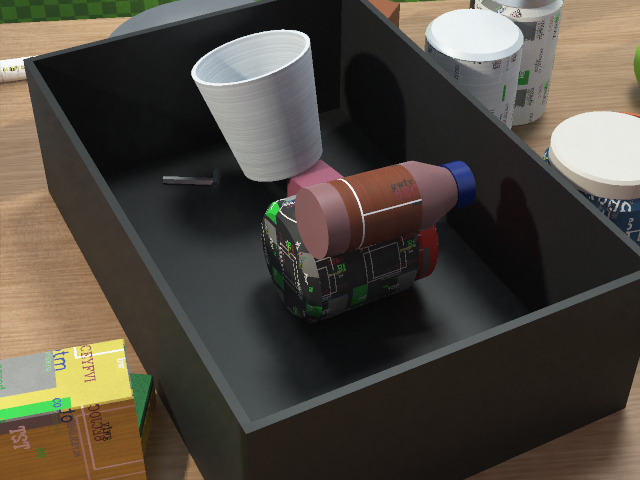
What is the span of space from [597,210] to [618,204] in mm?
29

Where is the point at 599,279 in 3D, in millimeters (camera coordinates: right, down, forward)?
(171, 24, 689)

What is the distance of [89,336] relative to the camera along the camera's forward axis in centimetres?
76.2

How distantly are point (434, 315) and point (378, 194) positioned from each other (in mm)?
129

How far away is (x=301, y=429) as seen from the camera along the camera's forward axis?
1.857ft

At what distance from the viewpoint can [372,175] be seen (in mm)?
693

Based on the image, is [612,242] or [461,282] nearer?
[612,242]

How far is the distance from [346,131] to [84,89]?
0.223 m

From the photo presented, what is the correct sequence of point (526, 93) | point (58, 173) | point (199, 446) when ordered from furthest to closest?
point (526, 93)
point (58, 173)
point (199, 446)

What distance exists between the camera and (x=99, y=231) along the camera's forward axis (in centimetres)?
73.5

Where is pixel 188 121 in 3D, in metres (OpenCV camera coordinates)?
(-0.104, -0.094, 0.896)

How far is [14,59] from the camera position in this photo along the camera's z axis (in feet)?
3.241

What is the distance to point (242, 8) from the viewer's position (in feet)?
2.809

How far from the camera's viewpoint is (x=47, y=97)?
764 mm

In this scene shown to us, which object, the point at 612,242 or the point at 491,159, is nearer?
the point at 612,242

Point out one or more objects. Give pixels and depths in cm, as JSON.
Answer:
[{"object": "hex key", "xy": [194, 180], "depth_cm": 87.7}]

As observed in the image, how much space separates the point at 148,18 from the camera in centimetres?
104.9

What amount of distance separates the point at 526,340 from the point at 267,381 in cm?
18.9
